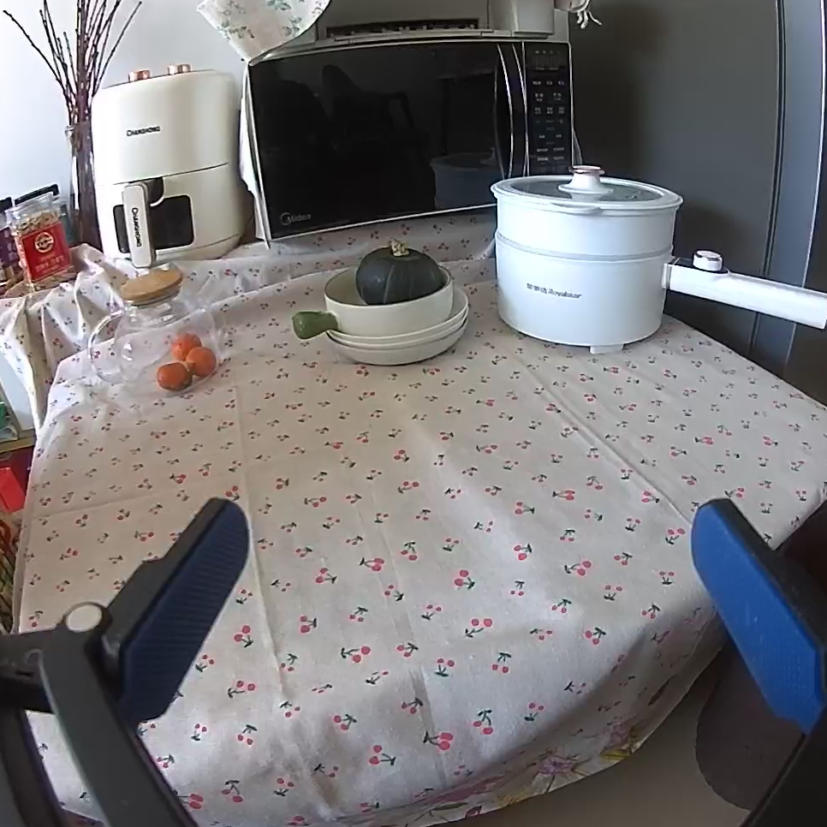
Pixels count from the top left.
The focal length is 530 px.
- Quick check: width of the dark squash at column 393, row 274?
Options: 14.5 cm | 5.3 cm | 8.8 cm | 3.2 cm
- 8.8 cm
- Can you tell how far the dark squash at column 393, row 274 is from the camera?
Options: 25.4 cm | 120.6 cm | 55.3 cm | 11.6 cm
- 55.3 cm
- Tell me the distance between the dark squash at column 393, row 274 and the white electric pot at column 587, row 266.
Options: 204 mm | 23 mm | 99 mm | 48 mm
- 204 mm
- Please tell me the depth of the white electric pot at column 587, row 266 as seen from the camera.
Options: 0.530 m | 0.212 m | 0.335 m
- 0.530 m
